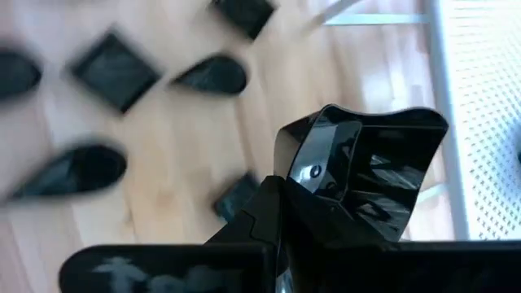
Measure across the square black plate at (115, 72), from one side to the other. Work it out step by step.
Real size ≈ 5.3 cm
Opposite edges: (94, 92), (134, 52)
Apparent size = √((134 − 94)² + (92 − 52)²) = 57 px
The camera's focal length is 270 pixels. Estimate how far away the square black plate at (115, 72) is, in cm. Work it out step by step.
Depth = focal length × real size / apparent size = 270 × 5.3 / 57 = 25.1 cm
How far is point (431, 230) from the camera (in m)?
0.464
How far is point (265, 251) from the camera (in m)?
0.035
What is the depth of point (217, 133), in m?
0.303
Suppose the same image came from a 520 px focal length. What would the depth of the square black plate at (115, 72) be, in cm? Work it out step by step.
Depth = focal length × real size / apparent size = 520 × 5.3 / 57 = 48.4 cm
